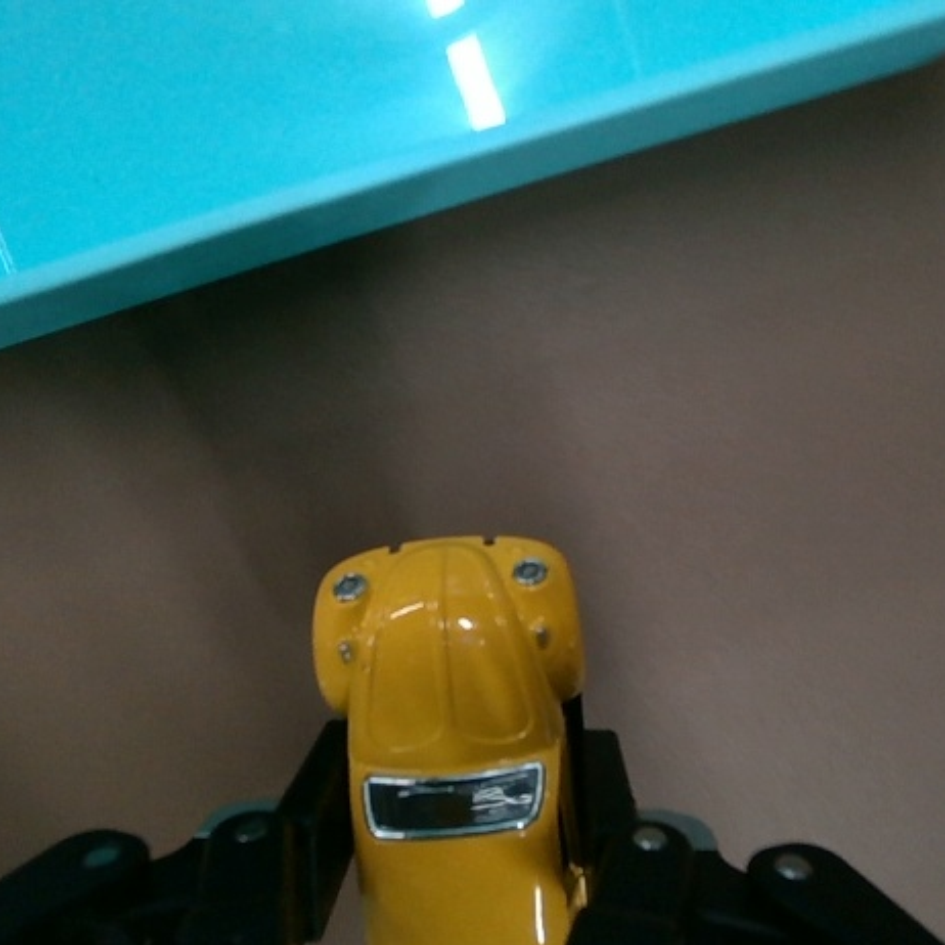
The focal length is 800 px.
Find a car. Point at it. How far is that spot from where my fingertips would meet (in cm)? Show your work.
Where the fingertips would meet: at (470, 799), depth ~ 16.4 cm
Car: at (451, 766), depth ~ 13.1 cm
Ahead = object depth - fingertip depth = 13.1 - 16.4 = -3.3 cm
Right of the fingertips ~ -0.1 cm
Down from the fingertips ~ -1.8 cm
Straight-line distance = sqrt(ahead**2 + right**2 + down**2) = sqrt((-3.3)**2 + (-0.1)**2 + (-1.8)**2) = 3.8 cm
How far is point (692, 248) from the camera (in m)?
0.231
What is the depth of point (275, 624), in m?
0.245
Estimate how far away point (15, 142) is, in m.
0.210
